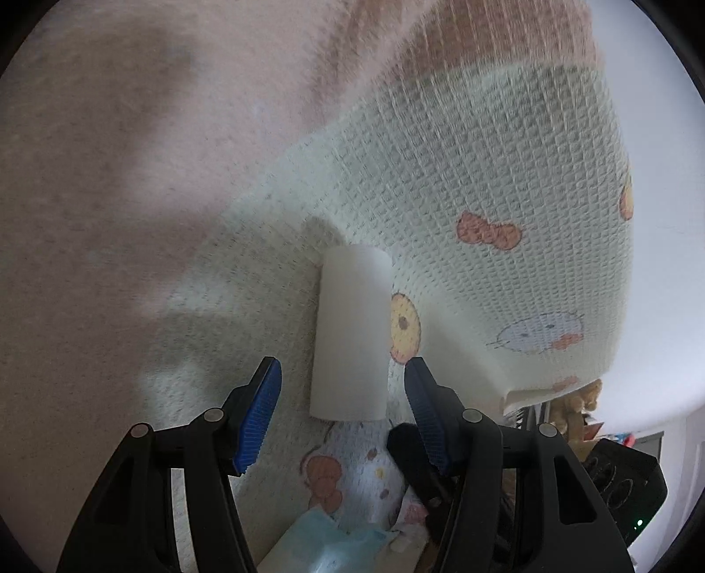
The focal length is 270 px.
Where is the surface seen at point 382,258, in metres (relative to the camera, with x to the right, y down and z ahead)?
(0.023, -0.023, 0.173)

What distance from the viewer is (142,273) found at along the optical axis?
9.8 cm

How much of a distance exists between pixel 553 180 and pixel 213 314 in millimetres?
241

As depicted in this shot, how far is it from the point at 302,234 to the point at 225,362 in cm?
9.6

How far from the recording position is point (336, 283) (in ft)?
0.539

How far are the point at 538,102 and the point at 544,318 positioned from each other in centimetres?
25.1

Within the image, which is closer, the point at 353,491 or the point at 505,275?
the point at 353,491

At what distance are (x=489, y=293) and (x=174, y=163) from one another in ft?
0.960

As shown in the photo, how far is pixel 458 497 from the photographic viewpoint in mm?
48

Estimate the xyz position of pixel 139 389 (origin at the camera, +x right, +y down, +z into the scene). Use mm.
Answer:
(-97, 44, 94)

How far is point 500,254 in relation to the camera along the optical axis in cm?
21.9

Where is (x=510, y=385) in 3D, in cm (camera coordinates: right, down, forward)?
(31.3, 17.4, 43.4)

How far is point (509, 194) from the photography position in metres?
0.169

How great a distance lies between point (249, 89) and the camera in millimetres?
95

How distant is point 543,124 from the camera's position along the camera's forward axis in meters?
0.116

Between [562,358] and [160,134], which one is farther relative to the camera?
[562,358]

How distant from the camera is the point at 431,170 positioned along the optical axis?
176 mm

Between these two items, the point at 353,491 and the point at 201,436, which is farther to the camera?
the point at 353,491

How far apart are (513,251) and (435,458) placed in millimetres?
207

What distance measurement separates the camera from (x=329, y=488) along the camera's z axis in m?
0.155

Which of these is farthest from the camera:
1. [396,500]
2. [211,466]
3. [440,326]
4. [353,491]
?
[440,326]

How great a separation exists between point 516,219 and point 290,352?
0.650 ft

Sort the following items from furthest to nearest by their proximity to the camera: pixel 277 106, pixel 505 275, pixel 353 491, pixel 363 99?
pixel 505 275 → pixel 353 491 → pixel 363 99 → pixel 277 106
